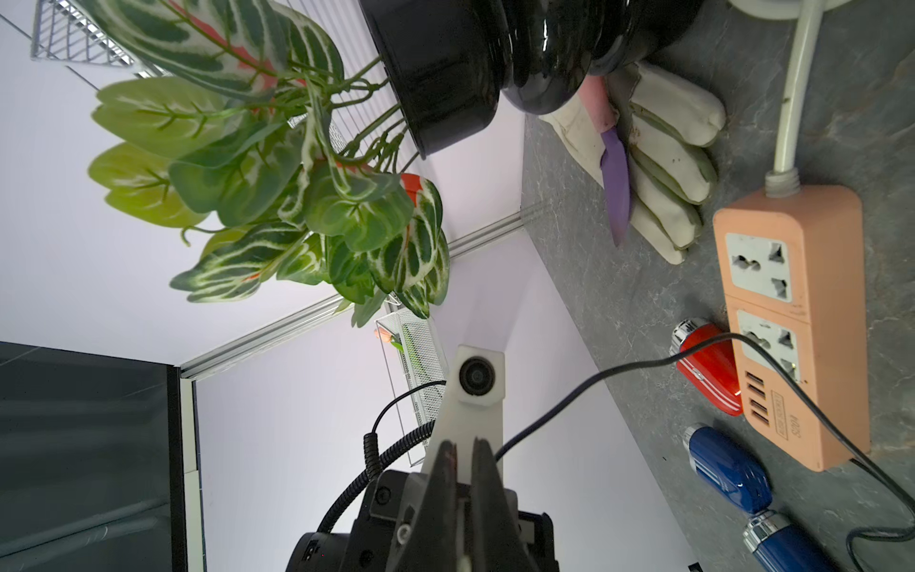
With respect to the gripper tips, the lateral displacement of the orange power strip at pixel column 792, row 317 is 7.0 in right.
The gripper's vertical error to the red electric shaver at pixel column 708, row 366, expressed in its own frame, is 3.4 in down.
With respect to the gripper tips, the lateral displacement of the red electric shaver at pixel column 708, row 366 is 7.8 in right.
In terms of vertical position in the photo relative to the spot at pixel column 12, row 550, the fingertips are further up.
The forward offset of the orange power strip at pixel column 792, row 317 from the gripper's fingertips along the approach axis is 3.3 in.
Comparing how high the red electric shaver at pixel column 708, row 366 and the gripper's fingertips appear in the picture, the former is higher.
